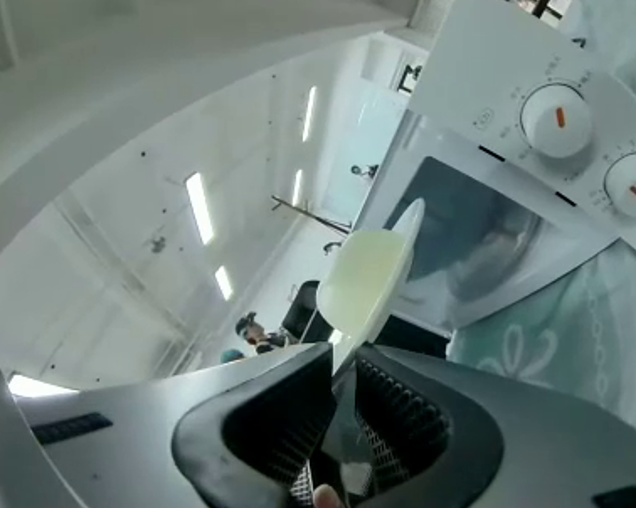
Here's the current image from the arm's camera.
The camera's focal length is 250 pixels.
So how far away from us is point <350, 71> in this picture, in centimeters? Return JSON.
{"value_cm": 427.9}
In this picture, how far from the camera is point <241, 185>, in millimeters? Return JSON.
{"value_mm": 4747}
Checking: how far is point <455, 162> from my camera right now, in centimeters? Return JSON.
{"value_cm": 17.8}
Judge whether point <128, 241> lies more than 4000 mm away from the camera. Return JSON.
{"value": false}
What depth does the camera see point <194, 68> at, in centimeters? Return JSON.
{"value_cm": 116.6}
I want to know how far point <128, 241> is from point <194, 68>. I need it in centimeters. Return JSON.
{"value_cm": 271.1}
